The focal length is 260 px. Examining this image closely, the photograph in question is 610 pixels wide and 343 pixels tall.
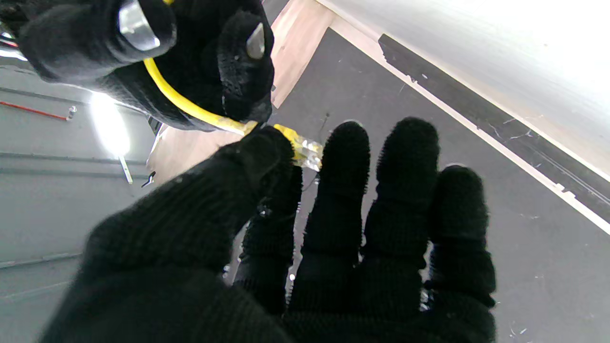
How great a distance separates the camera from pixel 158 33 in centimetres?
8.7

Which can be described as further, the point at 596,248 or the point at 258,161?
the point at 596,248

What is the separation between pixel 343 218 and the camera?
107 millimetres

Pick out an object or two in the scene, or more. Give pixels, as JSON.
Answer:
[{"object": "clear plug", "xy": [305, 149]}]

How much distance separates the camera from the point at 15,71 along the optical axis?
8.286 feet

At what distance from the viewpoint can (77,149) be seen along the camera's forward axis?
98.20 inches

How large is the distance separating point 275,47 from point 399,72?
429 millimetres

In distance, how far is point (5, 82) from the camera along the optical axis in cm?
240.1

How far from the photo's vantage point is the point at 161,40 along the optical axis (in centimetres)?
8.9

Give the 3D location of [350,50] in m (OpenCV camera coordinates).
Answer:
(0.126, -0.329, 0.695)

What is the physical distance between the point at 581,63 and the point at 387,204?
28.9 cm

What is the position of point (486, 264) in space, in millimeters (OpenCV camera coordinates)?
(67, 33, 95)

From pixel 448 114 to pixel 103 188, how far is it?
2.90 meters

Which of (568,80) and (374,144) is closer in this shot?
(568,80)

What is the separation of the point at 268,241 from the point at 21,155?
3097 mm

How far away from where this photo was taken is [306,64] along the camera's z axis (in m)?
0.78

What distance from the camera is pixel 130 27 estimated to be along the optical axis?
0.281 ft
